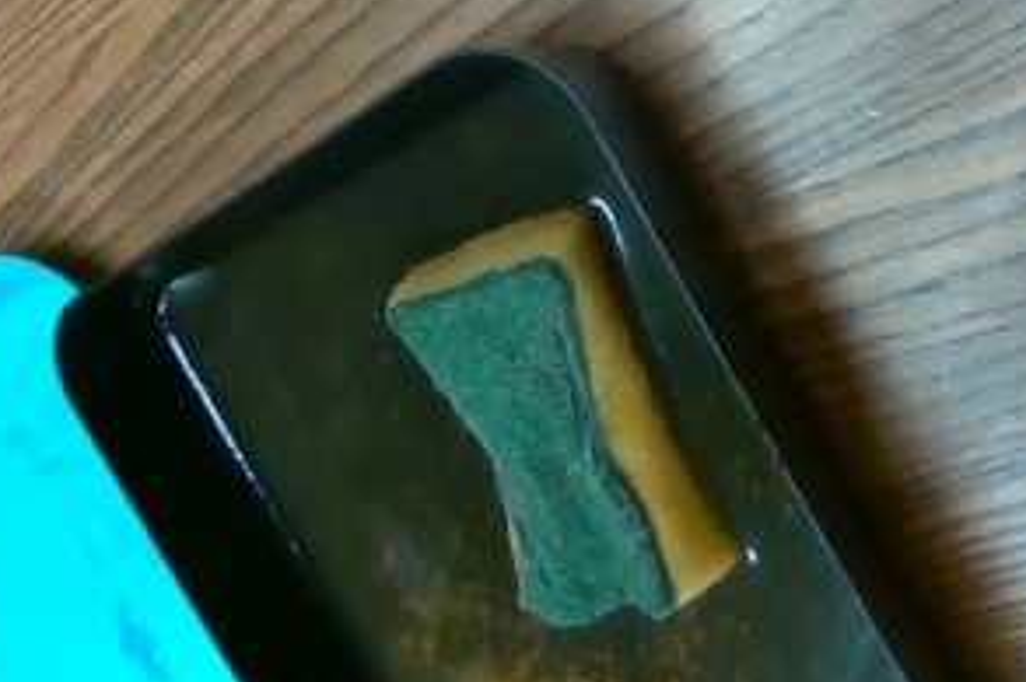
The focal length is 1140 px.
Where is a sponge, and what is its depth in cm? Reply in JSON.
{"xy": [505, 320], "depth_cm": 25.5}
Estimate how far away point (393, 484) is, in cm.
32.4
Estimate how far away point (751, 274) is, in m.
0.26
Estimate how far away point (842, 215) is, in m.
0.24
